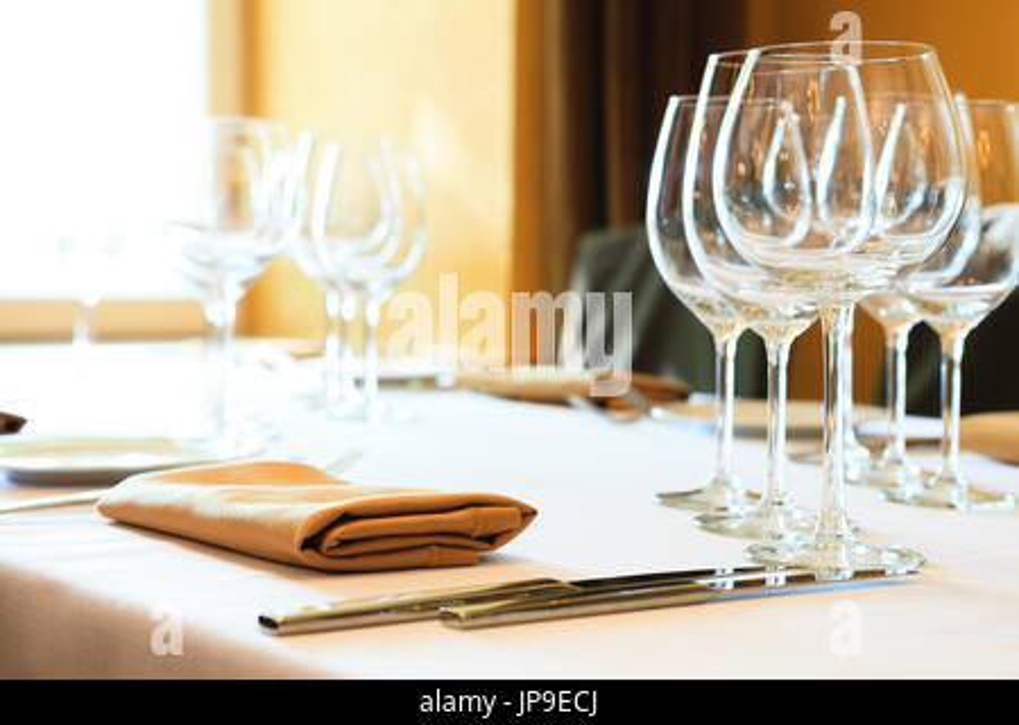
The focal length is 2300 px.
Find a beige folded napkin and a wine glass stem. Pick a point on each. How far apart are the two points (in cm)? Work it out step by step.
Beige folded napkin: at (315, 517), depth ≈ 94.4 cm
Wine glass stem: at (834, 424), depth ≈ 95.5 cm
Gap across the image ≈ 21.8 cm
Depth gap = 95.5 − 94.4 = 1.1 cm
Distance = √(gap across the image² + depth gap²) = √(21.8² + 1.1²) = 21.8 cm
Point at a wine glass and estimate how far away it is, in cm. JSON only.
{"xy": [834, 214], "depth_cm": 91.8}
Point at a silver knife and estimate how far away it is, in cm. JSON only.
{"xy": [463, 599], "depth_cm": 87.5}
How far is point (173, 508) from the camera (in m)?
1.03
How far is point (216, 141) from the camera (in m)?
1.36
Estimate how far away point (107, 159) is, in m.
1.34
